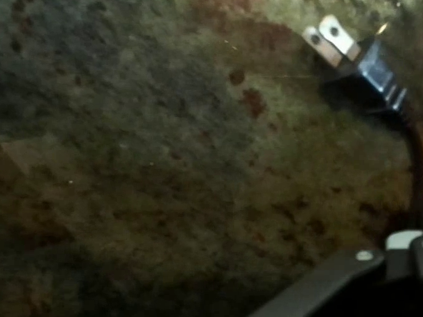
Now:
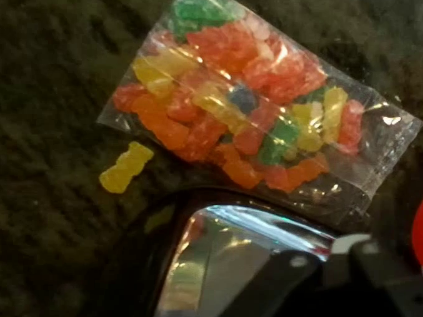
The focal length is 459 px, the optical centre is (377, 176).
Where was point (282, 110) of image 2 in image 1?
out of view
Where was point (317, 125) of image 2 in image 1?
out of view
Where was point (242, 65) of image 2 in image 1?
out of view
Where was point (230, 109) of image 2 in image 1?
out of view
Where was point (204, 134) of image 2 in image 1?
out of view
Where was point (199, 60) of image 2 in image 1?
out of view
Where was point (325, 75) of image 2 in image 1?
out of view
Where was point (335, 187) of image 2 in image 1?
out of view
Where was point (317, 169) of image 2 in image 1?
out of view
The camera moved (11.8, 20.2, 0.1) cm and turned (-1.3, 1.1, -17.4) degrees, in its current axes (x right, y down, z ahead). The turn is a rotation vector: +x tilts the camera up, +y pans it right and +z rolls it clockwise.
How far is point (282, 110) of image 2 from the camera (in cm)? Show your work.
In image 1: out of view, so can't triangulate
Depth by eye: about 23.0 cm
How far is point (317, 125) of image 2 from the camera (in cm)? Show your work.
In image 1: out of view, so can't triangulate
Depth by eye: about 23.8 cm
